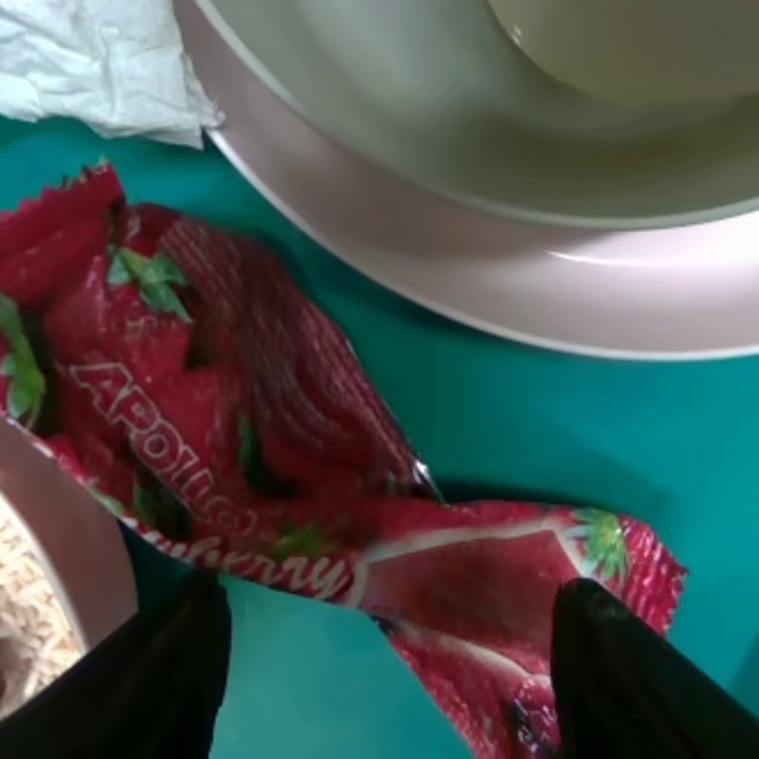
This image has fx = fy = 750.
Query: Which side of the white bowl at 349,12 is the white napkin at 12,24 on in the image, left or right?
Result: Left
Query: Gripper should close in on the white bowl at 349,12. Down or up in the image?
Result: Up
